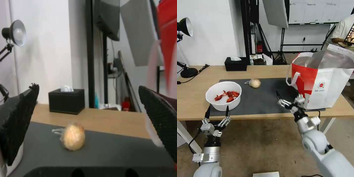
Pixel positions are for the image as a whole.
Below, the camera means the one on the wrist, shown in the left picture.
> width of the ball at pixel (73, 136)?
0.085 meters
